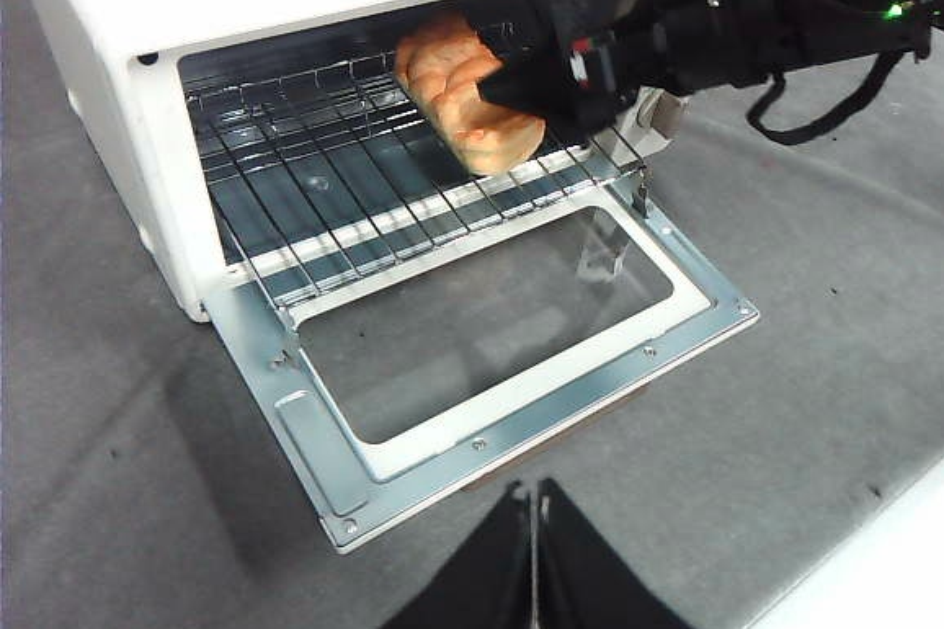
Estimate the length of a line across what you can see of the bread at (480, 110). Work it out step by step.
Actual size ≈ 9.9 cm
Edge pixels: (416, 29), (520, 162)
Size in pixels = √((520 − 416)² + (162 − 29)²) = 169 px
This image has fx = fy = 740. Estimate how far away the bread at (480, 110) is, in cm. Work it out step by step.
Distance = focal length × actual size / size in pixels = 740 × 9.9 / 169 = 43.3 cm
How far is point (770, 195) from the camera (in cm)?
60.3
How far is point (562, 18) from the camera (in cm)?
37.2
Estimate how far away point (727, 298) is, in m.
0.475
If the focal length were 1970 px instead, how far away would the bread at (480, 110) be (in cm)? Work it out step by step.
Distance = focal length × actual size / size in pixels = 1970 × 9.9 / 169 = 115.4 cm
